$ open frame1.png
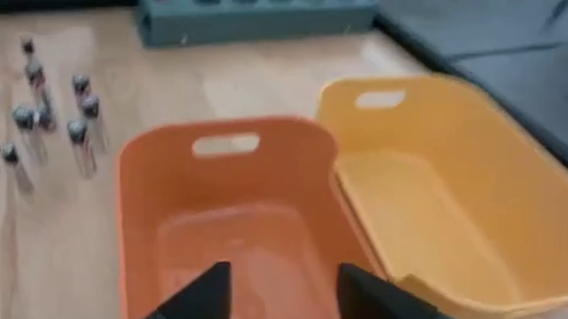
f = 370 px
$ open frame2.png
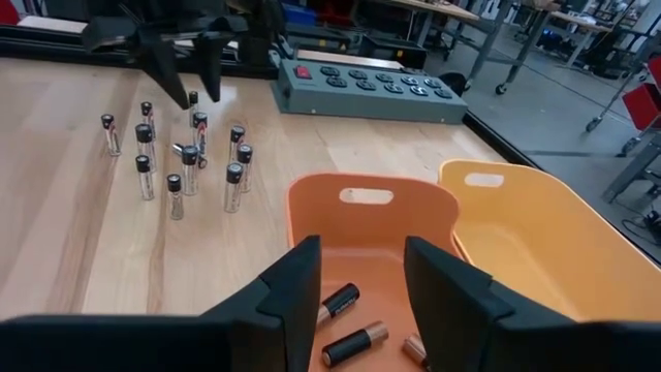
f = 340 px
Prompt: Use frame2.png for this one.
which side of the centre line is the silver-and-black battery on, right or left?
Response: Left.

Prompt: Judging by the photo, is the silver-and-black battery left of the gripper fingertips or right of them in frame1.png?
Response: Left.

